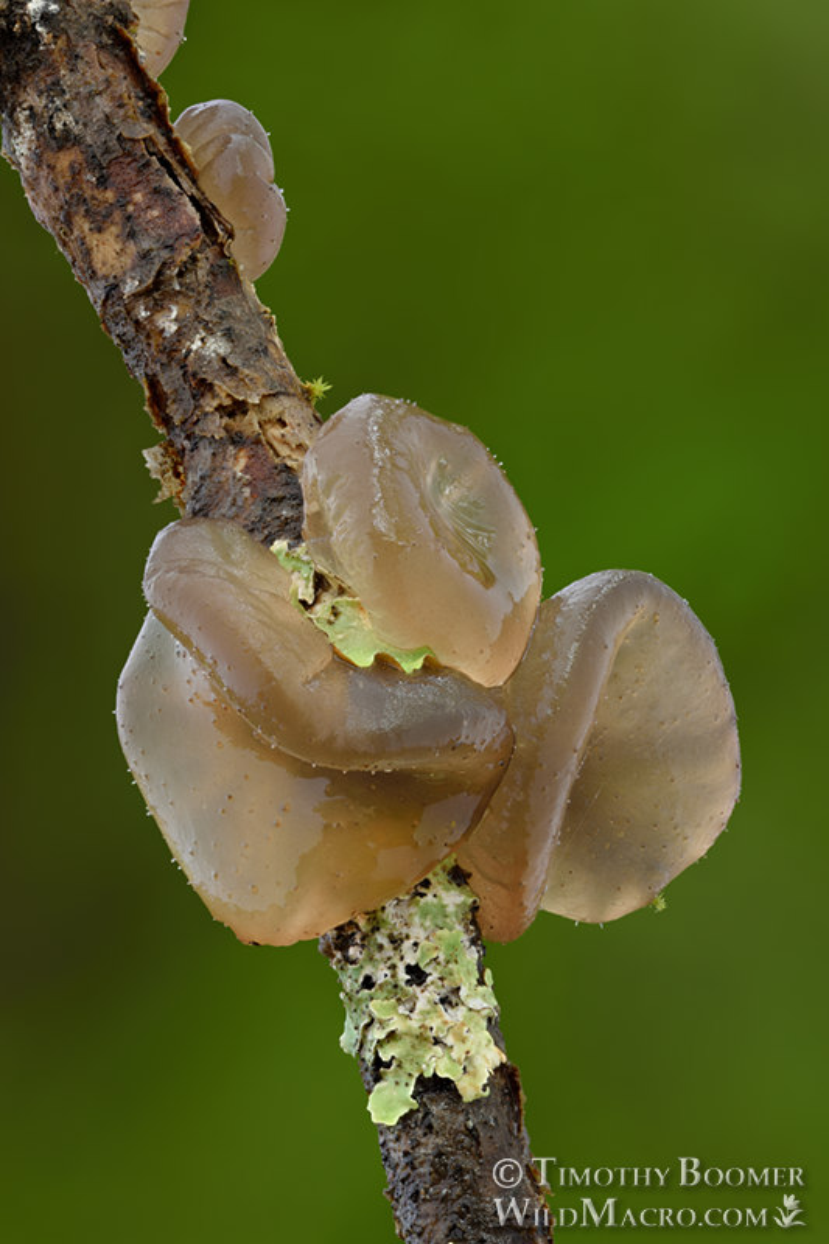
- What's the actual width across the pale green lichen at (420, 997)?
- 0.7 centimetres
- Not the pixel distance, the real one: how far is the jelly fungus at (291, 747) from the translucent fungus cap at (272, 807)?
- 0.4 centimetres
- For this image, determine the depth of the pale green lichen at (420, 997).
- 9.3 centimetres
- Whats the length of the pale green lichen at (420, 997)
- 1.1 centimetres
